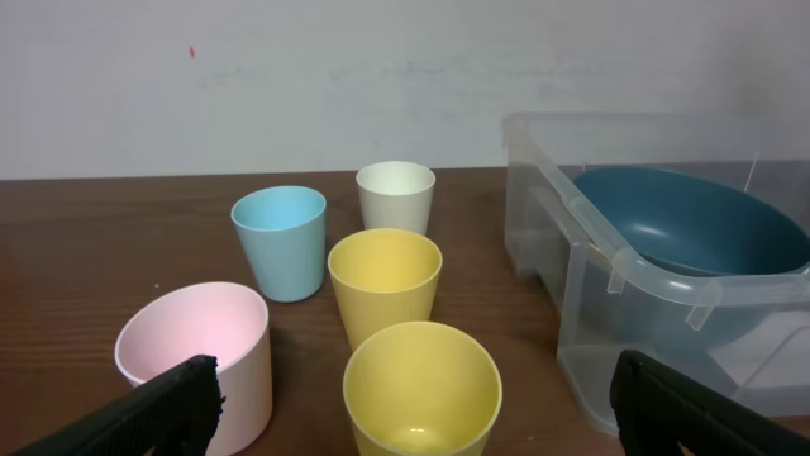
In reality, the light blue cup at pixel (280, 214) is 6.6 cm wide.
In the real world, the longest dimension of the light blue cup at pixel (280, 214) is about 9.9 cm.
